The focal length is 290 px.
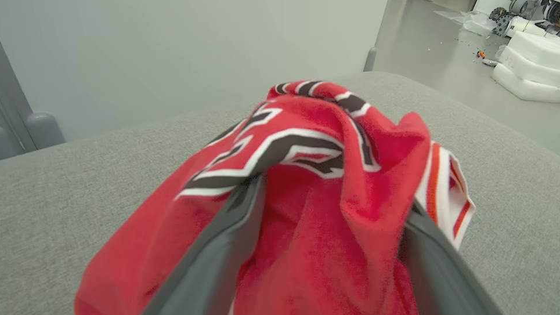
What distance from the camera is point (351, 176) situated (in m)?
0.082

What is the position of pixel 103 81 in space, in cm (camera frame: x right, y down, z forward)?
(-31.2, -13.5, 53.7)

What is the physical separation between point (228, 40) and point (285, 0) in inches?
6.61

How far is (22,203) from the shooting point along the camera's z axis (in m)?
0.212

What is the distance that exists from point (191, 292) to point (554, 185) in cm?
44.3

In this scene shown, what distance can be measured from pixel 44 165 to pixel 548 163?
586 mm

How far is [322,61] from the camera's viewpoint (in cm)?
84.6

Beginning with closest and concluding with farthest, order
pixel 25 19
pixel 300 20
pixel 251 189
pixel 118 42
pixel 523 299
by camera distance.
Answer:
pixel 251 189 < pixel 523 299 < pixel 25 19 < pixel 118 42 < pixel 300 20

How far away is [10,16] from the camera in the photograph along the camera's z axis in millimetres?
418

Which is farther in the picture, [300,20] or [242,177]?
[300,20]

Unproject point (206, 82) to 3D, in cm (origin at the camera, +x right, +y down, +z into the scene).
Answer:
(-16.1, -16.6, 65.4)

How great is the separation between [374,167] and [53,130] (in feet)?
2.000

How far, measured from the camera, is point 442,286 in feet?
0.191

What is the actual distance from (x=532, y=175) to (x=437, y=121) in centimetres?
14.0

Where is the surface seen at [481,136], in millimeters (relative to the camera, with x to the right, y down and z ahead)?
(299, -32, 388)

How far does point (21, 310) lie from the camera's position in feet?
0.506

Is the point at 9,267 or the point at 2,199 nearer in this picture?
the point at 9,267

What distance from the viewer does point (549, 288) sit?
0.651ft

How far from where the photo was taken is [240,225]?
77 millimetres

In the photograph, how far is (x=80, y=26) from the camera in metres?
0.472

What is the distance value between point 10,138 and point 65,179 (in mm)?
380

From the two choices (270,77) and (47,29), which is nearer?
(47,29)

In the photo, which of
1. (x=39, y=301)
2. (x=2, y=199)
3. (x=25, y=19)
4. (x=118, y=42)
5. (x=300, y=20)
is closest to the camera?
(x=39, y=301)
